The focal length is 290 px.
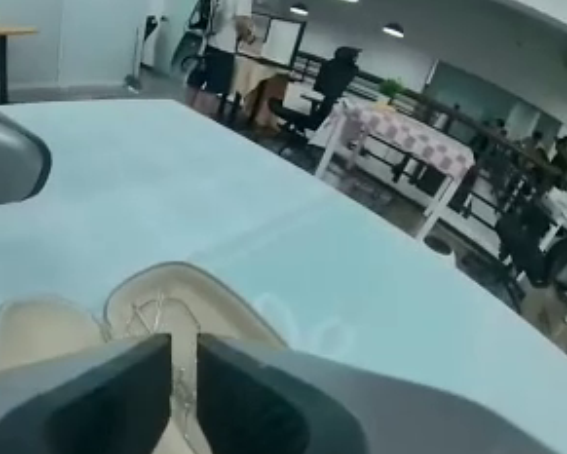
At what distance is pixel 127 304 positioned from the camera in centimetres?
16.8

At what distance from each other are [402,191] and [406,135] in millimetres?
1270

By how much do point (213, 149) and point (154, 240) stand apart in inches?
10.70

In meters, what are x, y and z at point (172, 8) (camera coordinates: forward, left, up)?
(3.412, 1.427, 3.219)

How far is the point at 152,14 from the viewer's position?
3.406m

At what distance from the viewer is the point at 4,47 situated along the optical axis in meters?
1.357

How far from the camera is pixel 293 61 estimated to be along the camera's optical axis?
235.1cm

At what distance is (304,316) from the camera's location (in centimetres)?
27.3

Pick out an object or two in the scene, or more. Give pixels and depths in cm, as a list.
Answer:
- case (203, 297): 19.0 cm

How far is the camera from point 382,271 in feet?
1.252

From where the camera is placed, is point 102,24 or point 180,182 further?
point 102,24

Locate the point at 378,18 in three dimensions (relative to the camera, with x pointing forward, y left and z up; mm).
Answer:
(4901, -2017, 3741)

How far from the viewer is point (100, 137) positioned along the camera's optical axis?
380mm

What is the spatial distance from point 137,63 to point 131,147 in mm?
3738

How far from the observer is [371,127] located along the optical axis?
2.011 metres

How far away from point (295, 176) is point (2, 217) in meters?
0.435

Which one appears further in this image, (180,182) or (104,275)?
(180,182)

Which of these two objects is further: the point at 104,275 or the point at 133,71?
the point at 133,71
